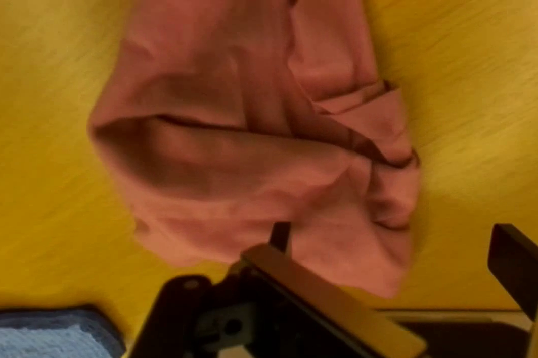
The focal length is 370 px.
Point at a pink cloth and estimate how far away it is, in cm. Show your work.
Pixel: (250, 135)
Edge pixels: (92, 114), (413, 153)
Size in the image = √((413 − 92)² + (153 − 114)²) = 323 px
True size ≈ 16.7 cm
Distance from the camera = focal length × true size ÷ size in the image = 370 × 16.7 ÷ 323 = 19.1 cm
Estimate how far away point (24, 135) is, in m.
0.220
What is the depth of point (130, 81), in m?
0.180
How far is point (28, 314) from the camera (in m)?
0.312
